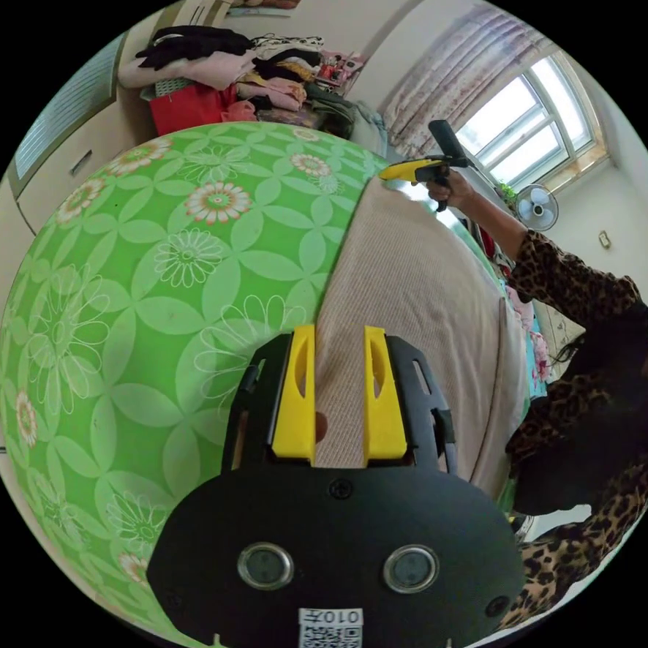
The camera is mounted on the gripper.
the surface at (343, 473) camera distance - 0.05 m
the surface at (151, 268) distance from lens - 0.15 m
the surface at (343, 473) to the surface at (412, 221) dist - 0.43 m
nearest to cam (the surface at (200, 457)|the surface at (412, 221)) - the surface at (200, 457)
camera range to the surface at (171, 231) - 0.17 m
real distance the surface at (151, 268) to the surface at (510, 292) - 2.20 m
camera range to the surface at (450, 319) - 0.29 m
